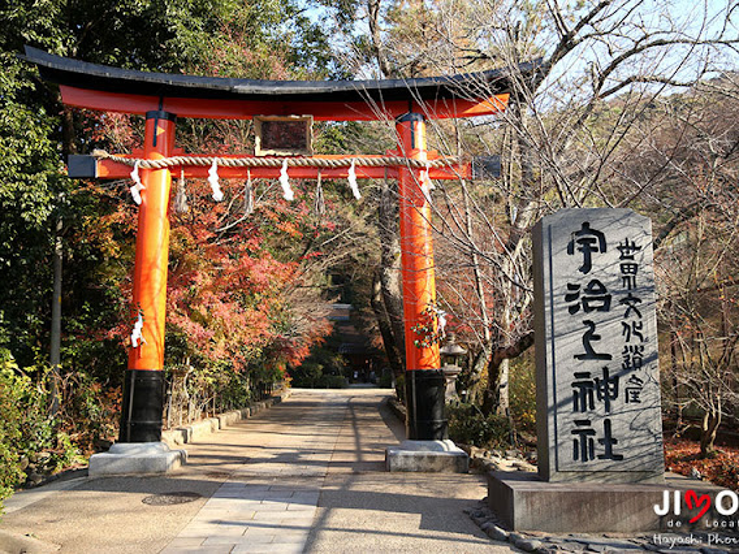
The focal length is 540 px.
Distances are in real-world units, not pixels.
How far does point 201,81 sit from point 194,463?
5.92m

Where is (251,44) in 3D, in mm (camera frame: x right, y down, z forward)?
(-2955, -5828, 13647)

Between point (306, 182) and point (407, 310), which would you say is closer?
point (407, 310)

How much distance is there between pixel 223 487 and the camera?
6.94m

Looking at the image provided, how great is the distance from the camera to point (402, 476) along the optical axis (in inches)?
290

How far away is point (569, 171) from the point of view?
297 inches

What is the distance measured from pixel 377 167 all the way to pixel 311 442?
6026 mm

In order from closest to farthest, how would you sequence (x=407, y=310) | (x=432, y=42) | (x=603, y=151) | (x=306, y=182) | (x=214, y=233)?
(x=603, y=151), (x=407, y=310), (x=432, y=42), (x=214, y=233), (x=306, y=182)

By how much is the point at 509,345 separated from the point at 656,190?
3108mm

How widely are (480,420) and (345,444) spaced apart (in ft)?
9.86

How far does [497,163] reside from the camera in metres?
7.82

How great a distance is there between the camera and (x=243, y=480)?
733 cm

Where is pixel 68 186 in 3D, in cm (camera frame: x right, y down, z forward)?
(-512, -154, 927)

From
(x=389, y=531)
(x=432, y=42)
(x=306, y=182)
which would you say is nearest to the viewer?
(x=389, y=531)

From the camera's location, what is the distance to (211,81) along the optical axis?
821cm

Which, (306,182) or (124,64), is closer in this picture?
(124,64)

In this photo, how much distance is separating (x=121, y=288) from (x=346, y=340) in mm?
32704

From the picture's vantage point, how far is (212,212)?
10.9m

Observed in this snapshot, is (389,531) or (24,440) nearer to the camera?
(389,531)

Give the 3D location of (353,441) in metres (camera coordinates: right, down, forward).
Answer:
(-0.34, 3.46, 11.39)

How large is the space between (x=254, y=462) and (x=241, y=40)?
9938 millimetres

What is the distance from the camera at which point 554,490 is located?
4855 millimetres

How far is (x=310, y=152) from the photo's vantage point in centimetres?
855
